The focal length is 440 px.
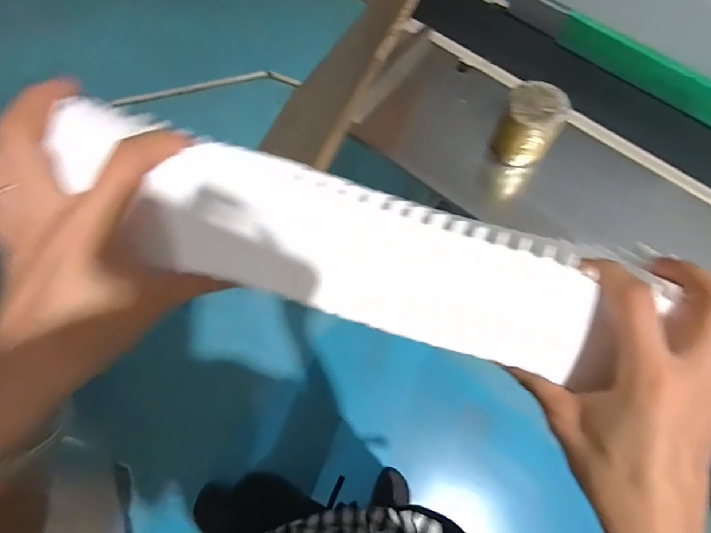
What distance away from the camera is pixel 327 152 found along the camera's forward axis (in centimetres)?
50.7

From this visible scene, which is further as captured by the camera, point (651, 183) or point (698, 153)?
point (651, 183)

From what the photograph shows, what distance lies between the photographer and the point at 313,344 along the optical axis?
52.39 inches

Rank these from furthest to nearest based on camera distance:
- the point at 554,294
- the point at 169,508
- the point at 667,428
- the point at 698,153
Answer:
the point at 169,508 > the point at 698,153 > the point at 554,294 > the point at 667,428

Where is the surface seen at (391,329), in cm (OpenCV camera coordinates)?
(2.2, 3.8, 26.4)

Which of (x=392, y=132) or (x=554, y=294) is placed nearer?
(x=554, y=294)

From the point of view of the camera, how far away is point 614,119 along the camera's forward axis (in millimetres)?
1115

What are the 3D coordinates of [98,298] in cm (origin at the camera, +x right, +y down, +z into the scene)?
(-13.0, 1.6, 22.8)

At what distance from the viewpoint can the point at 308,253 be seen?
0.264m

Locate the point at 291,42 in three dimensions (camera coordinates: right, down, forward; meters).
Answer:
(-0.313, -1.108, 2.188)

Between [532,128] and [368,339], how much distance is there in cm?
83.2

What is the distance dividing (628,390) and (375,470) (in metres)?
1.146

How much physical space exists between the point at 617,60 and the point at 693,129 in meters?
0.371

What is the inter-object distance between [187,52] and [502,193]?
196.9 centimetres

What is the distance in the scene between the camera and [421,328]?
0.862 feet

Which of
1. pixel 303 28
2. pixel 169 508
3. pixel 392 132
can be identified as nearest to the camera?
pixel 392 132

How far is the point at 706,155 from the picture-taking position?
3.209 ft

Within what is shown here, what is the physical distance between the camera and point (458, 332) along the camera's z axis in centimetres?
26.0

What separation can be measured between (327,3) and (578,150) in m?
1.471

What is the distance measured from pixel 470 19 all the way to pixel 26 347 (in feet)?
2.693

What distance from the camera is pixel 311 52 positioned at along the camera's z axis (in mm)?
2223

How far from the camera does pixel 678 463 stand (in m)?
0.205

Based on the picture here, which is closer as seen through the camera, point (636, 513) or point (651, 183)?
point (636, 513)
